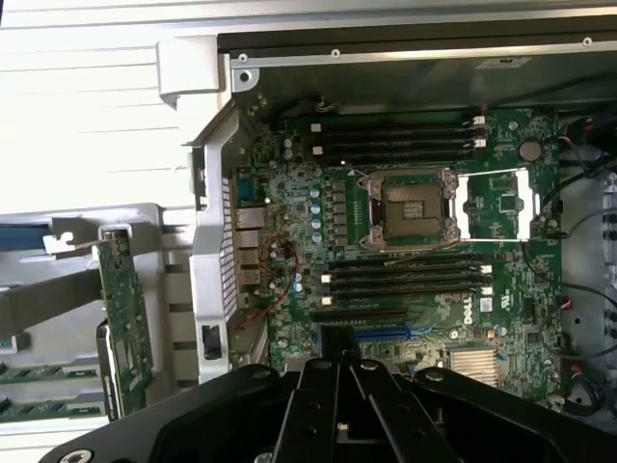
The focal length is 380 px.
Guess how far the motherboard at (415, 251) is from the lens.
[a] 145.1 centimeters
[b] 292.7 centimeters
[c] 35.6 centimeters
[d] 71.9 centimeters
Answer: [c]
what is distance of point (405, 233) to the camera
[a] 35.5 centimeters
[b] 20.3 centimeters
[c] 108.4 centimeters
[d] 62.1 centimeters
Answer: [a]
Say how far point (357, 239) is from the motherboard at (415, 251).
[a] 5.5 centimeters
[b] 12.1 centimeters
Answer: [a]
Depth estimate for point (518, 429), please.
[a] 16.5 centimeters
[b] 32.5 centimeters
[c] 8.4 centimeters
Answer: [c]
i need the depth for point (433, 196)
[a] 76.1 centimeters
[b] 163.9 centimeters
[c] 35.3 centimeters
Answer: [c]
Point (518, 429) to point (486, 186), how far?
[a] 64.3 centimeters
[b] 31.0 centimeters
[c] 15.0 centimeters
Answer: [b]
